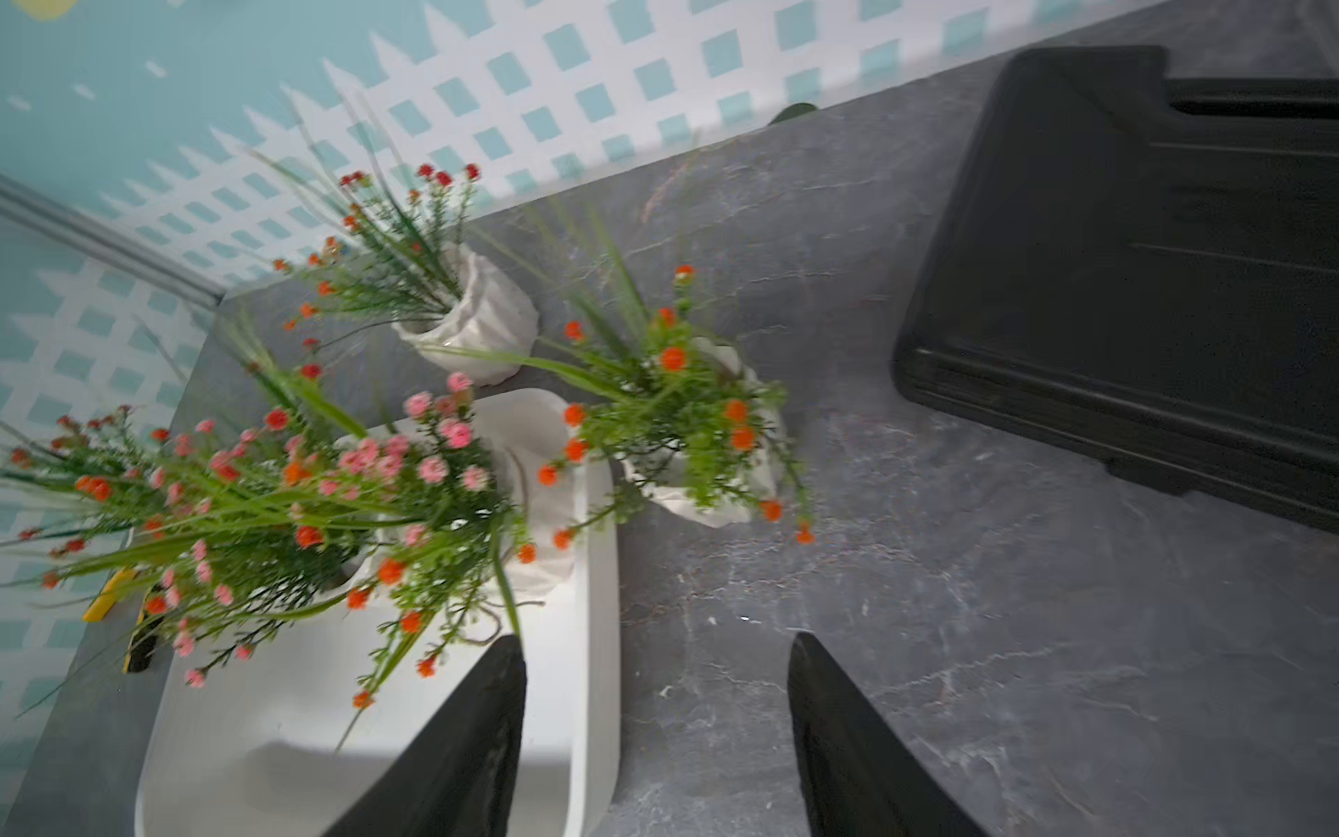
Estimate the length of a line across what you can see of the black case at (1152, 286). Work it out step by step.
Actual size ~ 18.1 cm
Edges: (1110, 469), (1200, 81)
Size in the image = sqrt((1200 - 1110)**2 + (469 - 81)**2) = 398 px
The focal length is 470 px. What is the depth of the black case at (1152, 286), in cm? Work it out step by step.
Depth = focal length * actual size / size in the image = 470 * 18.1 / 398 = 21.4 cm
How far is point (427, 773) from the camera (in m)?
0.06
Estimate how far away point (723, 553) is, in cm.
29.1
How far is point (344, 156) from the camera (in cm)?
50.3
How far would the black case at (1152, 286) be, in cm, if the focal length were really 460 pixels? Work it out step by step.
Depth = focal length * actual size / size in the image = 460 * 18.1 / 398 = 20.9 cm
